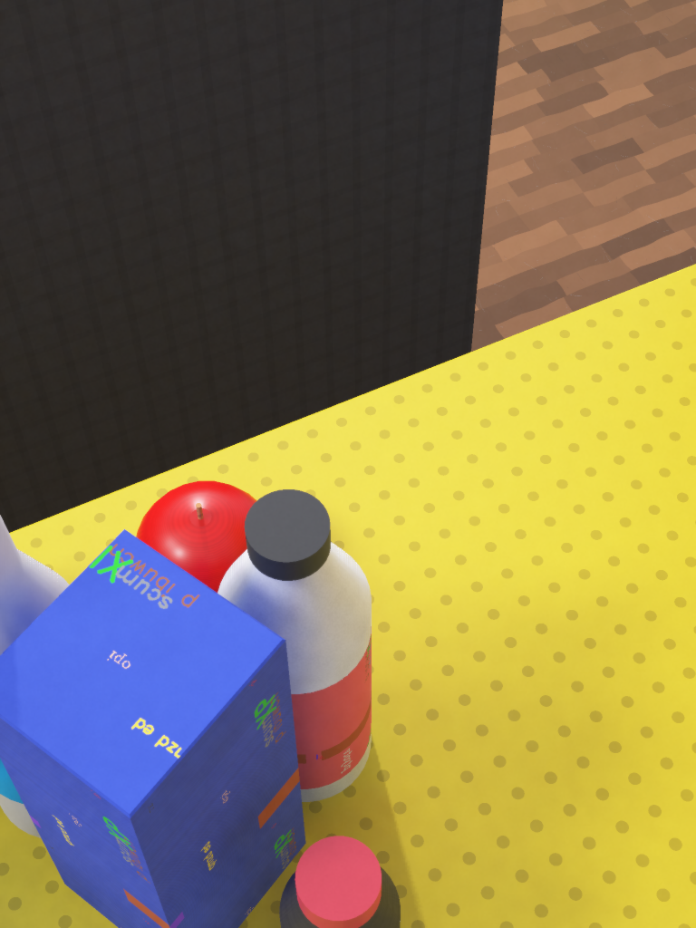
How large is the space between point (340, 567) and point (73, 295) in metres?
0.552

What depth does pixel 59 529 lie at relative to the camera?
0.738m

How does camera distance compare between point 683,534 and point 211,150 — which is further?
point 211,150

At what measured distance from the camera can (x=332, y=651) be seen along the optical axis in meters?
0.552

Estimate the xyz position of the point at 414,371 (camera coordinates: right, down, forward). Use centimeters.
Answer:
(5.8, -8.1, 130.7)

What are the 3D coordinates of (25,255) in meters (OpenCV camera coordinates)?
(-0.214, -0.139, 0.993)

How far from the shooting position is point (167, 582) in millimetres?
501

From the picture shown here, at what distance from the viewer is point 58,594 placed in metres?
0.542

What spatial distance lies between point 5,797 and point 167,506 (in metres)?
0.145

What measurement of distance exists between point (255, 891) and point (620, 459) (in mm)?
287

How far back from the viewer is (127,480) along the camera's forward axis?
124.2cm

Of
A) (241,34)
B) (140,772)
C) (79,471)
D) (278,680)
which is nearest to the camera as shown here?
(140,772)

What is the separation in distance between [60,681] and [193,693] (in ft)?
0.142

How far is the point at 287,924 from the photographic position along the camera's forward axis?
1.773 feet

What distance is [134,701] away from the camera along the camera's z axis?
47.7cm

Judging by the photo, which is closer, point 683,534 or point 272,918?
point 272,918

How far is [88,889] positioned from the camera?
0.607 meters
